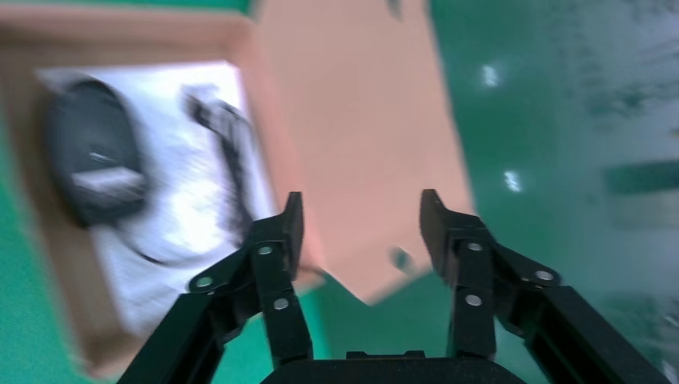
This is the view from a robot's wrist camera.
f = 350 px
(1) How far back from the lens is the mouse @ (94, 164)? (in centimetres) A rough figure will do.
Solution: 25
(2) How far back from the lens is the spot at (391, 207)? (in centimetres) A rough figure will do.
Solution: 35
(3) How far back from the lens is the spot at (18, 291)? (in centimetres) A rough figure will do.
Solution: 23
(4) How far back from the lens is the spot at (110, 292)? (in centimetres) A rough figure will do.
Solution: 26
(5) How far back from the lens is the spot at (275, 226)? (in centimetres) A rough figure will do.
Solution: 13
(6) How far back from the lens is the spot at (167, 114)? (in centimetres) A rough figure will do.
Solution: 29
